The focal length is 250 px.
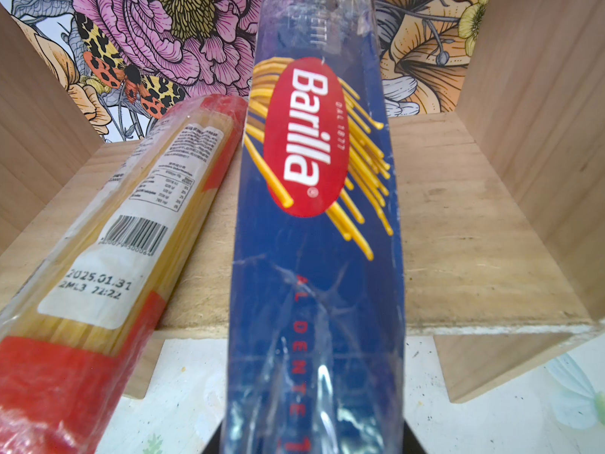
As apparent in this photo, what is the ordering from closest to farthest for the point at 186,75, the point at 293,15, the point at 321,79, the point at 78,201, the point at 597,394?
the point at 321,79 < the point at 293,15 < the point at 78,201 < the point at 597,394 < the point at 186,75

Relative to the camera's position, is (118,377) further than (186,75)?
No

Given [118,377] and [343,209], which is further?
[118,377]

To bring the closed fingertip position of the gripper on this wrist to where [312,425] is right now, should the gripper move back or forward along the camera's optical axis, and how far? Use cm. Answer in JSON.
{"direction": "back", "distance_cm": 4.1}

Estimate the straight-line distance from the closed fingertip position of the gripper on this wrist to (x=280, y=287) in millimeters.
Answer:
49

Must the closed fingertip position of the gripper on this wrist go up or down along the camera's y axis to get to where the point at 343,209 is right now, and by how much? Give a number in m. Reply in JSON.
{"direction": "up", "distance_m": 0.060}

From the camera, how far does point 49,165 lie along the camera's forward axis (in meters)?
0.239

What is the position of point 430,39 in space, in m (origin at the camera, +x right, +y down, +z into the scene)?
(0.161, -0.219, 0.322)

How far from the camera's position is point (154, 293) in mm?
139

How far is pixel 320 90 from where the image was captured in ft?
0.335

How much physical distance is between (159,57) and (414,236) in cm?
44.6

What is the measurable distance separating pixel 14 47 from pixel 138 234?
21.2 cm

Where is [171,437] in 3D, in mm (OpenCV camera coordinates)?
(-152, 229, 290)

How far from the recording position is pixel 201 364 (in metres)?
0.337

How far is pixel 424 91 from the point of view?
0.362 metres

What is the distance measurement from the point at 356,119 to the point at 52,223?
0.258m

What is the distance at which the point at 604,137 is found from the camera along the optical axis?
109mm

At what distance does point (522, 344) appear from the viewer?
159 millimetres

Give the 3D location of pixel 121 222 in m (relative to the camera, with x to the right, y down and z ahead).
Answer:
(-0.103, -0.002, 0.150)

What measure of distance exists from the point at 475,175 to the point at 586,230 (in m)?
0.079

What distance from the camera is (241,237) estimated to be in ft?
0.252

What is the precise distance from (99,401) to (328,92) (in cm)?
15.1

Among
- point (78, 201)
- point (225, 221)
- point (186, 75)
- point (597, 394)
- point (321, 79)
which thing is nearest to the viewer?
point (321, 79)

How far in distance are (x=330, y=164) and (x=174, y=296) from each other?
0.126 meters

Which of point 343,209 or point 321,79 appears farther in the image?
point 321,79

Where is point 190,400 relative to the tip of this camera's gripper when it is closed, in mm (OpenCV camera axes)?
(-141, 146, 220)

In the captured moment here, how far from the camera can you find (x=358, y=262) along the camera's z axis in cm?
6.9
